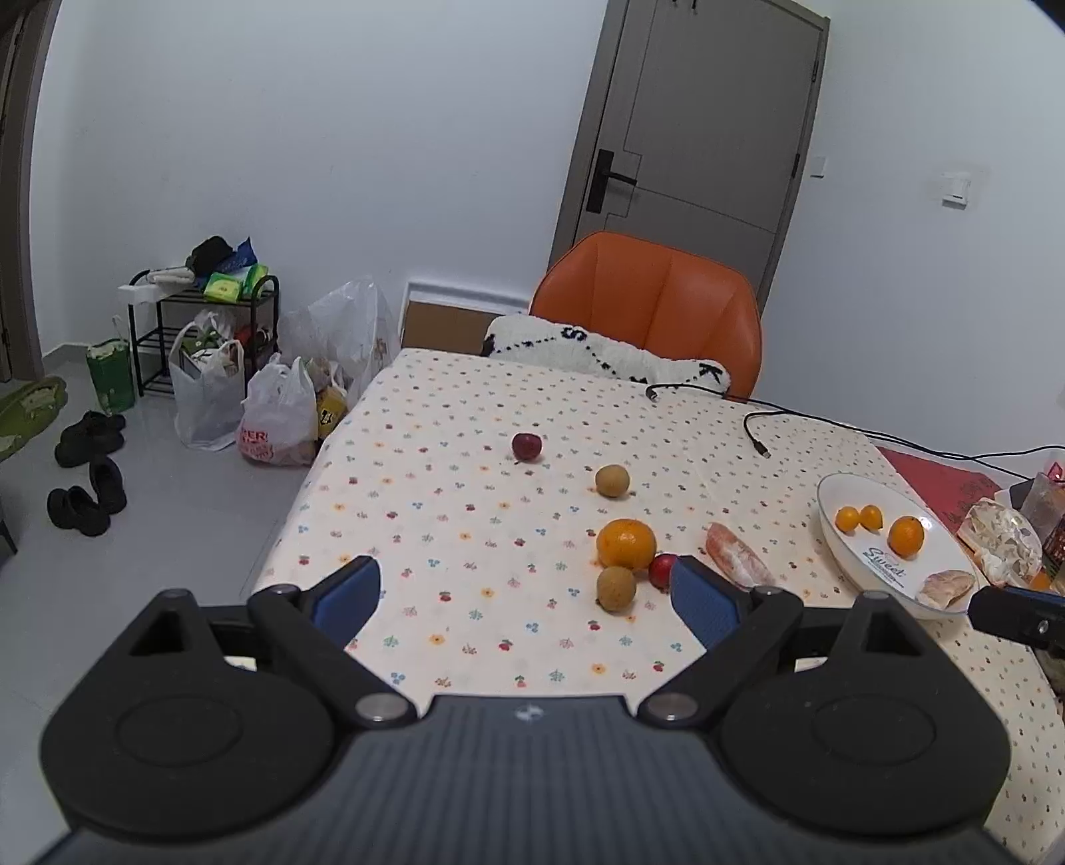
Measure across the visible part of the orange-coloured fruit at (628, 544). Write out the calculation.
True size ≈ 3.9 cm
Endpoints: (596, 544), (656, 544)
Size in pixels = 656 − 596 = 60 px
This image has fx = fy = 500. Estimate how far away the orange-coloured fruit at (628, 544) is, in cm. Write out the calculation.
Distance = focal length × true size ÷ size in pixels = 500 × 3.9 ÷ 60 = 32.5 cm
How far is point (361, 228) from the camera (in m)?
1.577
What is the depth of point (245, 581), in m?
1.070
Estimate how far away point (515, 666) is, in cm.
24.1
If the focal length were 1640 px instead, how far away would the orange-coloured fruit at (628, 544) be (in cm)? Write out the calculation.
Distance = focal length × true size ÷ size in pixels = 1640 × 3.9 ÷ 60 = 106.6 cm
